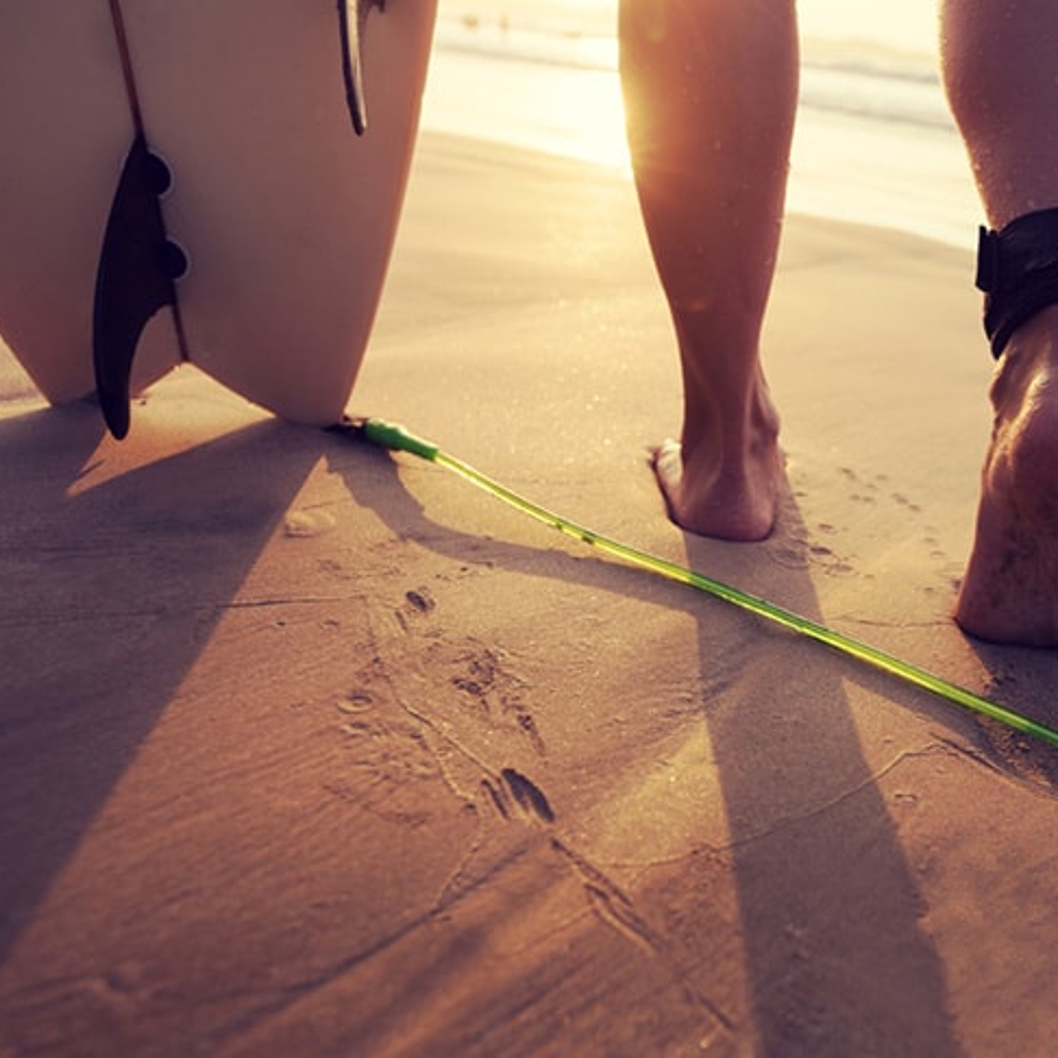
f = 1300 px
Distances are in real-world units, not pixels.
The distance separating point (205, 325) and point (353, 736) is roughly 35 cm.
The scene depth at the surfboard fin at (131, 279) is 70 cm.
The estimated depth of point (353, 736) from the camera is 50 cm.
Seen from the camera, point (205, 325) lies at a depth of 74 cm.
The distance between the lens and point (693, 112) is 65 cm.
